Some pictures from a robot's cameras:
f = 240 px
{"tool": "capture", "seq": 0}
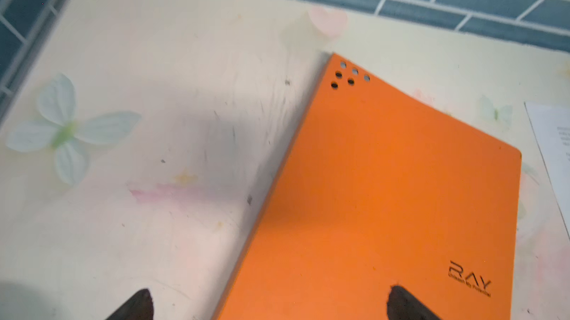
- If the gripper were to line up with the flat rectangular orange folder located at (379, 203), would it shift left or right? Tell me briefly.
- I'd say right.
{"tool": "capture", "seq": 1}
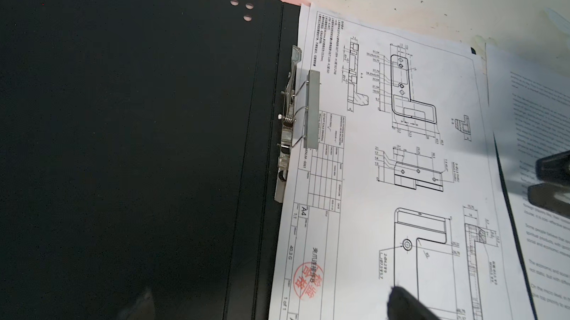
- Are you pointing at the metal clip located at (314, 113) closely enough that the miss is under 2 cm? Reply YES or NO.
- NO.
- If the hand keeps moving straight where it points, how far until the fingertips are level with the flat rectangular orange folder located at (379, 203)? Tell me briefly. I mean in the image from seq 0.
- Around 12.0 cm to go.
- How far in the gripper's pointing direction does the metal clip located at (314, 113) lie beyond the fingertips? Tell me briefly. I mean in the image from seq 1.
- 12.9 cm in the pointing direction.
